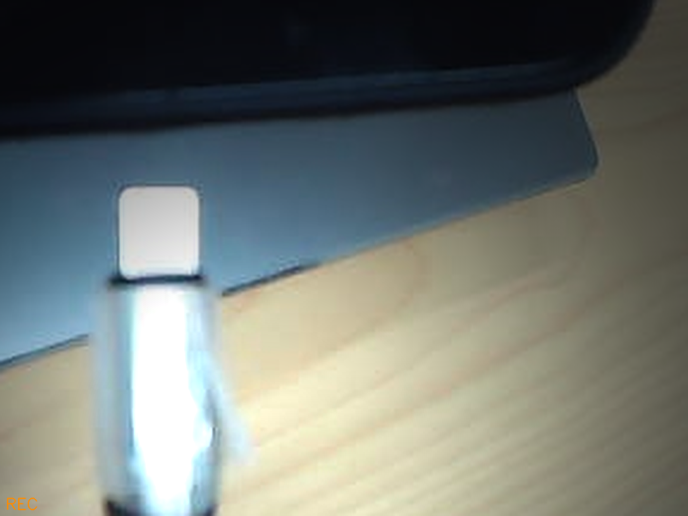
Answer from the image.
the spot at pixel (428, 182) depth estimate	223 mm
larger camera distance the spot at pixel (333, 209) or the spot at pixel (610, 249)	The spot at pixel (610, 249)
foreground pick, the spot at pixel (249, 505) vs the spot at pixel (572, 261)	The spot at pixel (249, 505)
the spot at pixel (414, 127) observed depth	224 mm
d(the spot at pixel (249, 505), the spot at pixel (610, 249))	138 mm
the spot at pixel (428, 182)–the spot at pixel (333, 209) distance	28 mm
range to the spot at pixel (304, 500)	205 mm
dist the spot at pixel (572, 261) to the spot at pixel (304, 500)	109 mm
